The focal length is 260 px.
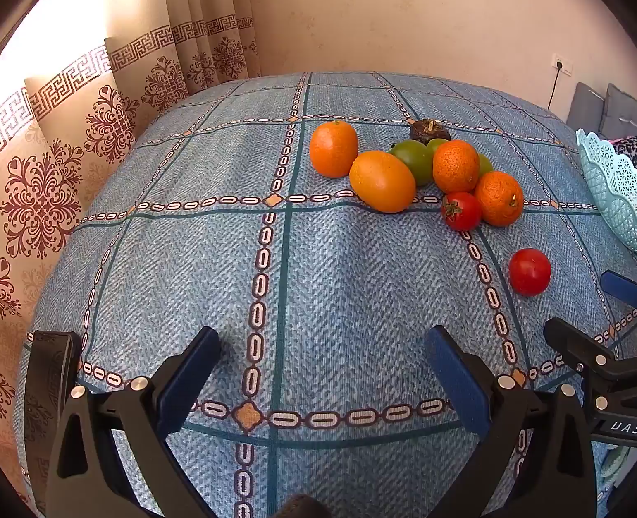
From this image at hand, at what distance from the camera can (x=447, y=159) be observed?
135mm

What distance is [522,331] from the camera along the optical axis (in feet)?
0.333

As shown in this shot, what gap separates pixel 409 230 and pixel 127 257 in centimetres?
18.7

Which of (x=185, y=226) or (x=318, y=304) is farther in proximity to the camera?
(x=185, y=226)

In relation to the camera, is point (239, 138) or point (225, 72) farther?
point (225, 72)

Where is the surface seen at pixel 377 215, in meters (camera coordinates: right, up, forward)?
(0.036, 0.027, 0.153)

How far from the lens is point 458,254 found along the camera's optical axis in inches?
5.30

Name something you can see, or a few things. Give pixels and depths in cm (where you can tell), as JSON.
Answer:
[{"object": "pale basket", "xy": [620, 198]}, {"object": "blue cloth", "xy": [315, 276], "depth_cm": 12.8}, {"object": "dark brown fruit", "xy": [428, 130], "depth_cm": 18.7}, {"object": "tomato", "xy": [461, 212], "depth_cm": 13.2}]

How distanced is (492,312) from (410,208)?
84 mm

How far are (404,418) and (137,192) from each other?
10.16 inches

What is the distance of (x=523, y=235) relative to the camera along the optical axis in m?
0.139

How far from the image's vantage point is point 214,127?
243 millimetres

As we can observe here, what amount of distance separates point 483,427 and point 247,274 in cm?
12.4

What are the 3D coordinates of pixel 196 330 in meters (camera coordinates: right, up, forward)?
(-0.061, -0.036, 0.113)

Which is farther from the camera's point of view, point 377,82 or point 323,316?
point 377,82

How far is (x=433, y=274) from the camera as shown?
12.8 cm

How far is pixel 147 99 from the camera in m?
0.363

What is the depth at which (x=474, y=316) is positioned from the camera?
0.111m
